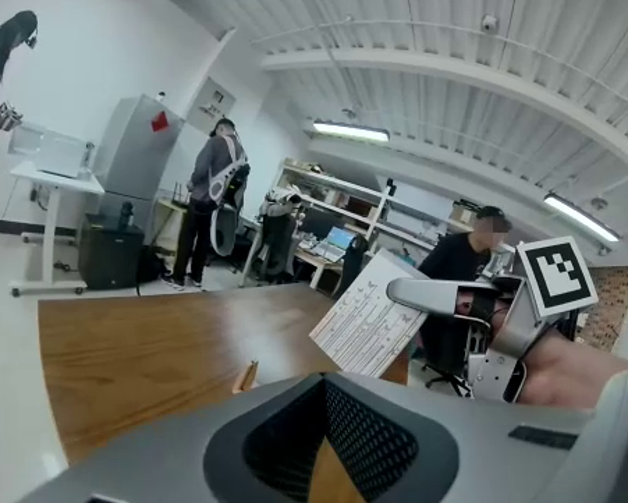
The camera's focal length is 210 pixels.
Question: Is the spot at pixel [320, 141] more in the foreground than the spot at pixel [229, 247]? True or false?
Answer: False.

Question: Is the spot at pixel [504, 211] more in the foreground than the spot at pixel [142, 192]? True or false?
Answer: False.

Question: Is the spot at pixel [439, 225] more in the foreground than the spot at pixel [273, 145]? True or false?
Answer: True.

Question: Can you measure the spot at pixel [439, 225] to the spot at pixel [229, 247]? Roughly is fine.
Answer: 2.6 metres.

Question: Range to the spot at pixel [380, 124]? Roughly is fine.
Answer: 2.9 metres.

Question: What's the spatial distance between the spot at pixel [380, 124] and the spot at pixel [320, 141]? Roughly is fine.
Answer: 1.4 metres.

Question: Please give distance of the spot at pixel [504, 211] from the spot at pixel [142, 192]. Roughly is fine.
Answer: 4.5 metres.

